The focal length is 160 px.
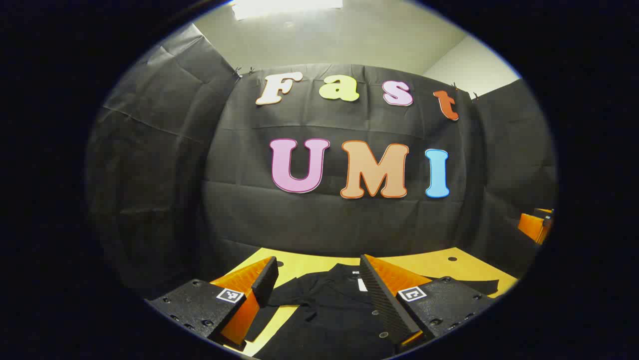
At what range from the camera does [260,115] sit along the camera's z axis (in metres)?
0.804

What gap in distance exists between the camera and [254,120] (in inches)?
31.63

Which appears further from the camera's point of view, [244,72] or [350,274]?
[244,72]

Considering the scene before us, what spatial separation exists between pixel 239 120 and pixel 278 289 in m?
0.975

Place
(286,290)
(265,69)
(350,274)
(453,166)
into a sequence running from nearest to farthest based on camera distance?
(286,290)
(350,274)
(453,166)
(265,69)

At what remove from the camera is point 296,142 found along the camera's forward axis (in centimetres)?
76.0

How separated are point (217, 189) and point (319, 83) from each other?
0.908 meters

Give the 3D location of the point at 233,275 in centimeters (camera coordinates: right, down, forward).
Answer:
(-6.7, 8.4, 9.0)

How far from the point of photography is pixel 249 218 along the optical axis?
72.4 cm

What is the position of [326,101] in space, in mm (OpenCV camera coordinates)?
(40, -498, 763)

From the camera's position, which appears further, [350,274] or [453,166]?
[453,166]

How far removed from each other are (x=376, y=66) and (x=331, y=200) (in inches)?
39.94

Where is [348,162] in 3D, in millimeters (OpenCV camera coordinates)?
(137, -101, 715)

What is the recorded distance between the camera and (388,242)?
68.1 cm

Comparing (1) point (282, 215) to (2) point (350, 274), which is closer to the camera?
(2) point (350, 274)

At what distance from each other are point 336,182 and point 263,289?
64.5 centimetres

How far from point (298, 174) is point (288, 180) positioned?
0.058m

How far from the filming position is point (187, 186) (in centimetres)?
61.1

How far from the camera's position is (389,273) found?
0.095 meters

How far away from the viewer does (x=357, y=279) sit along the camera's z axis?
1.402 feet

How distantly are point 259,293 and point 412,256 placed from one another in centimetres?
83.2

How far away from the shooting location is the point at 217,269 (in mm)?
682

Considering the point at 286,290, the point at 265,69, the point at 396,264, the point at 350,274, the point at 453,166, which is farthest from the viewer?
the point at 265,69
